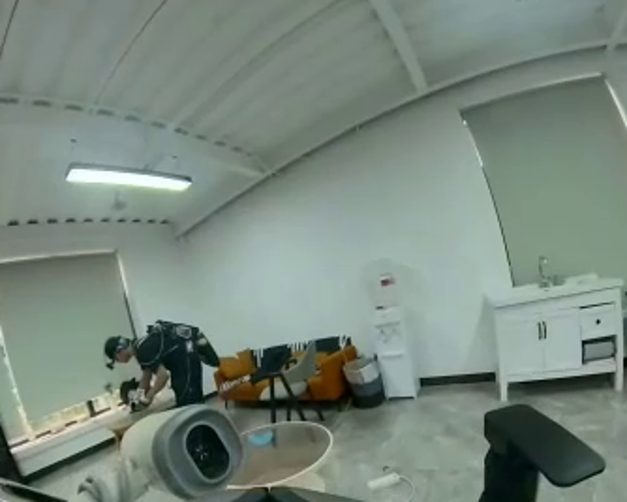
Operator: What's the camera's distance to the spot at (x=451, y=457) (m)?
Robot: 1.27 meters
Operator: Please tell me the depth of the spot at (x=168, y=181) as seen from the camera. I need it in m.
Robot: 2.42 meters
Operator: whether the spot at (x=243, y=290) is farther from the viewer than the spot at (x=346, y=228)
True or false?
Robot: True
Operator: How far is the spot at (x=94, y=235) from the spot at (x=346, y=228) (m)?
Robot: 3.05 meters
Operator: The spot at (x=434, y=183) closer than 5.5 meters to the lens? True or false?
Robot: True
Operator: The spot at (x=94, y=235) closer than 5.7 meters to the lens? True or false?
Robot: True
Operator: distance from camera to the spot at (x=15, y=314) (m)?
Robot: 2.10 meters
